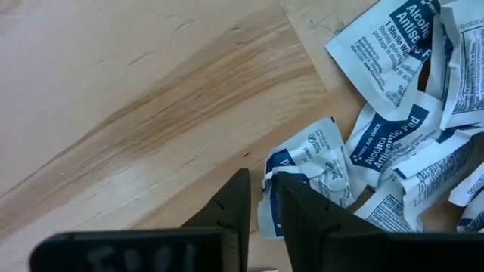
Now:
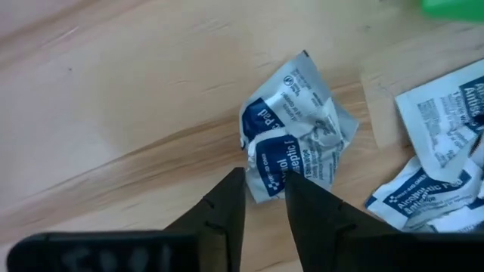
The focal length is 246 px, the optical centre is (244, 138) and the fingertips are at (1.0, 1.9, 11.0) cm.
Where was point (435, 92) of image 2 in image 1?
[365, 29]
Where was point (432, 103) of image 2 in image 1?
[364, 42]
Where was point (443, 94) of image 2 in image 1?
[374, 28]
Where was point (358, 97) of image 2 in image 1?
[291, 40]
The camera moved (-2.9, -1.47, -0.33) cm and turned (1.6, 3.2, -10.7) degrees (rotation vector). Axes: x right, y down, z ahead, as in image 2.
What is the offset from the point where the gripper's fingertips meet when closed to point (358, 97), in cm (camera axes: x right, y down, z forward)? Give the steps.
In image 1: (291, 40)
Lens distortion: small
Corrected for the turn = (291, 40) rotated by (-1.6, -3.2, 10.7) degrees = (293, 58)
Disparity in x = 293 - 358 = -65 px
Pixels from centre = 293 - 244 = 49 px
Depth = (focal length · move right - pixels from centre · move ahead) / disparity = (246 · (-2.9) - 49 · (-0.33)) / (-65) = (-713.4 - (-16.17)) / (-65) = -697.23 / (-65) = 10.7 cm
Right of the camera = (x - centre x) · depth / focal length = (358 - 244) · 10.7 / 246 = 5.0 cm
Down from the camera = (y - centre y) · depth / focal length = (97 - 138) · 10.7 / 246 = -1.8 cm
From the fingertips = (right, down, depth) - fingertips = (5.0, -1.8, 10.7) - (1.0, 1.9, 11.0) = (4.0, -3.7, -0.3) cm
Between the fingers? no
